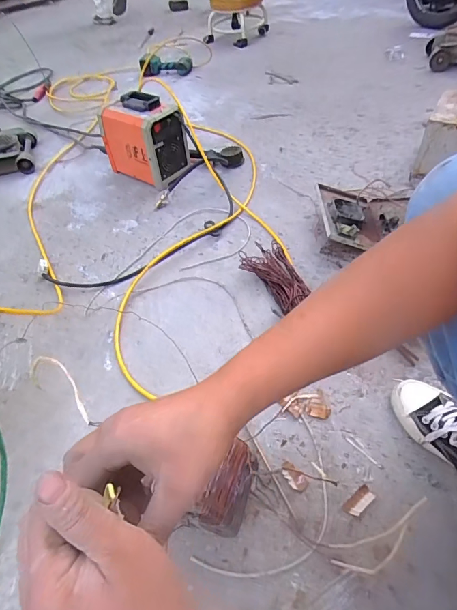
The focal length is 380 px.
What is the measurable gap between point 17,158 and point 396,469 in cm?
131.2

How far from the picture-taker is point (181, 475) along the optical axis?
24.1 cm

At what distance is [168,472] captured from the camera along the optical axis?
24.1cm

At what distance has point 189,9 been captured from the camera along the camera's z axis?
2.324m

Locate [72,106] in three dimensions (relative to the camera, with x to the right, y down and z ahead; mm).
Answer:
(-633, -805, 1539)

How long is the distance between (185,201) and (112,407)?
2.129 ft

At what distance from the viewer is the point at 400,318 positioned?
289 millimetres

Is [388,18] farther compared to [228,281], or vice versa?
[388,18]

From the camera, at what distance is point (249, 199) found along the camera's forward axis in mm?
1072

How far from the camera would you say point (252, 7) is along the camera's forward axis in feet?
6.115

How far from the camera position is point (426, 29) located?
1894 millimetres

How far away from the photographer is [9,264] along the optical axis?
37.24 inches

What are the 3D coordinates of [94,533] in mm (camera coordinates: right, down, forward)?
(-70, 120, 199)

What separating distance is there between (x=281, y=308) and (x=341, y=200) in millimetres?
355

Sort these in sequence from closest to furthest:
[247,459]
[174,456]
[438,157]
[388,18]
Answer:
[174,456] → [247,459] → [438,157] → [388,18]

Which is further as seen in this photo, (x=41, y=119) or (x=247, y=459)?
(x=41, y=119)

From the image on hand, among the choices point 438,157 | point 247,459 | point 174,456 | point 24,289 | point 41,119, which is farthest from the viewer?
point 41,119

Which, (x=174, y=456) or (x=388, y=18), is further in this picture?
(x=388, y=18)

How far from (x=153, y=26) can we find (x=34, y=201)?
5.724ft

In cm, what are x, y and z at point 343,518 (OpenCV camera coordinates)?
(16.5, 30.6, 54.2)

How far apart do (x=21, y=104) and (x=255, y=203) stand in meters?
1.181

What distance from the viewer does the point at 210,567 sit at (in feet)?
1.684

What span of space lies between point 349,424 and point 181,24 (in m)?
2.494
